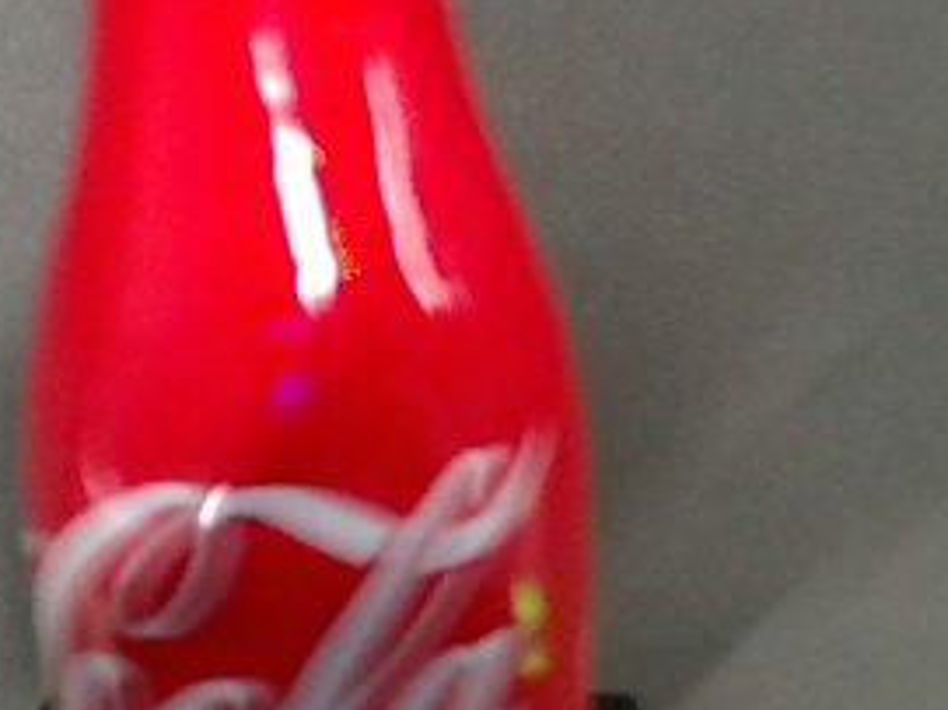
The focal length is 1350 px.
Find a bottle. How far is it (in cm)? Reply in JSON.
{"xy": [306, 466], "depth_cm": 10.6}
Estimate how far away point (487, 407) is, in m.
0.11
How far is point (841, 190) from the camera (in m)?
0.15
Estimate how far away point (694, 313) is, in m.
0.15
